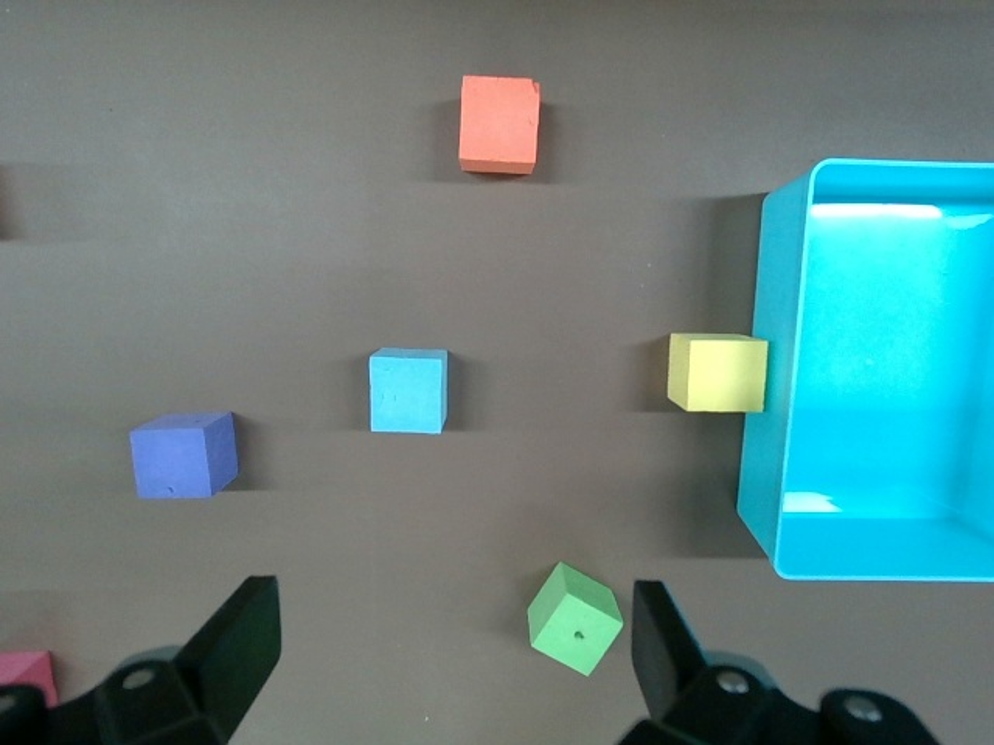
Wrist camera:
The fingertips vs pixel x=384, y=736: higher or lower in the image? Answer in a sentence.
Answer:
In the image, the fingertips appear higher than pixel x=384, y=736.
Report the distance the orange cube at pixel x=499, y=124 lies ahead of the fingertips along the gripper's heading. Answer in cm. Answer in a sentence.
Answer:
Only counting the approach direction, the orange cube at pixel x=499, y=124 is forward of the fingertip plane by 31.9 centimetres.
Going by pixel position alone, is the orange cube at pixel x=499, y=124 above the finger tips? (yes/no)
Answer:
Yes.
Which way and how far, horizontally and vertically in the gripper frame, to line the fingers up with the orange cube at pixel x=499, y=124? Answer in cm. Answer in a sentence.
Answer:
The in-plane displacement from the gripper axis to the orange cube at pixel x=499, y=124 amounts to 1.3 centimetres right and 21.5 centimetres up.
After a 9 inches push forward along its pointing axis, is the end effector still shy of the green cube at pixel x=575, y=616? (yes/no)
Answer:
Yes.
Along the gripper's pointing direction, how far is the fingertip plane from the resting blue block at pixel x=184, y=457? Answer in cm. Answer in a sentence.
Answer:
Ignoring sideways offset, the resting blue block at pixel x=184, y=457 is ahead of the fingertips along the gripper's pointing direction by 33.3 centimetres.
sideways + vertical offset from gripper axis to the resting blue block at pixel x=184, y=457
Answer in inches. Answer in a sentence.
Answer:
Aligning the claw with the resting blue block at pixel x=184, y=457 in the gripper frame takes 9.8 inches left and 1.9 inches down.
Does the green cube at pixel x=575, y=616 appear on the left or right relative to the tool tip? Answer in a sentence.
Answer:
To grasp the green cube at pixel x=575, y=616, the jaws have to slide right.
